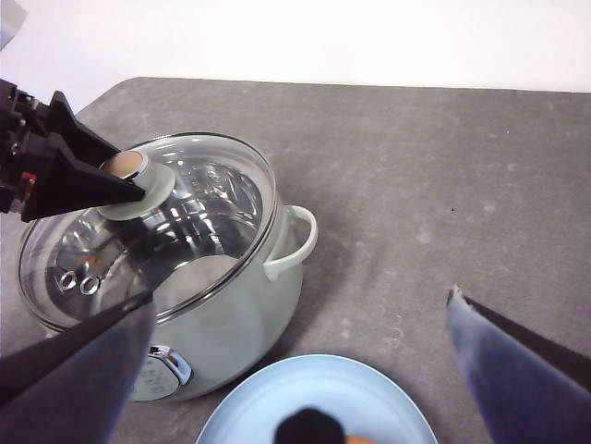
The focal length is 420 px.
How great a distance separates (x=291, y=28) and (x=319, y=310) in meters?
0.520

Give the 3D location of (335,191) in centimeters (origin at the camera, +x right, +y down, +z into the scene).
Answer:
(4.5, -4.1, 56.8)

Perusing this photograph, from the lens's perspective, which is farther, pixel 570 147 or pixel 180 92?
pixel 180 92

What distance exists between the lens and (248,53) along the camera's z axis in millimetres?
800

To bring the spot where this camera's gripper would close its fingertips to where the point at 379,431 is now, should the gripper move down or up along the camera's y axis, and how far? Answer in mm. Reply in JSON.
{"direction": "down", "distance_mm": 146}

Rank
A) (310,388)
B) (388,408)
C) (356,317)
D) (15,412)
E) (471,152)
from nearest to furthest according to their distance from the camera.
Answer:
1. (15,412)
2. (388,408)
3. (310,388)
4. (356,317)
5. (471,152)

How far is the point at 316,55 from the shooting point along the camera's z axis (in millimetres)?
749

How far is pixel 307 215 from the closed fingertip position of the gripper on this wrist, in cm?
23.5

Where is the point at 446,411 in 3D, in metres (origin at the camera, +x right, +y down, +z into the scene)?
(0.032, 0.042, 0.093)

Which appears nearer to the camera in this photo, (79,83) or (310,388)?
(310,388)

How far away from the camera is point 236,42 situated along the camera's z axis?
79.2cm

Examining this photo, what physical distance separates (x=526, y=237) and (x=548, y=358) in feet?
1.427

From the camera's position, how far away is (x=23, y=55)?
101.8 cm

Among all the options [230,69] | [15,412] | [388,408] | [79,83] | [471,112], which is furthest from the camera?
[79,83]

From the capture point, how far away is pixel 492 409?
2.98 inches

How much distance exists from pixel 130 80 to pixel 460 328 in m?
1.026

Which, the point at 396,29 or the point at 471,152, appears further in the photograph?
the point at 396,29

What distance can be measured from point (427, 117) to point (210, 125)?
375mm

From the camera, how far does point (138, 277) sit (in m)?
0.464

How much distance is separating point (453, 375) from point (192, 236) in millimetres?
430

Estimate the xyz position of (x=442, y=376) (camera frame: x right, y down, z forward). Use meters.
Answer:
(0.031, 0.035, 0.094)

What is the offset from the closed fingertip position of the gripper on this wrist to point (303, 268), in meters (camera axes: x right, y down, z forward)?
(0.001, 0.030, 0.349)

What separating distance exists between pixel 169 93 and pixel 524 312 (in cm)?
77.0

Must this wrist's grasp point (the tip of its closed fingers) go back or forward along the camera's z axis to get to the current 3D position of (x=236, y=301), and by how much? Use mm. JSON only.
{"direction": "forward", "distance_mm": 195}

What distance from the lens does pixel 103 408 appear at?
69 millimetres

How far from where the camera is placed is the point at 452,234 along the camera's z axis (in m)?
0.479

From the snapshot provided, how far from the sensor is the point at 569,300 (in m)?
0.396
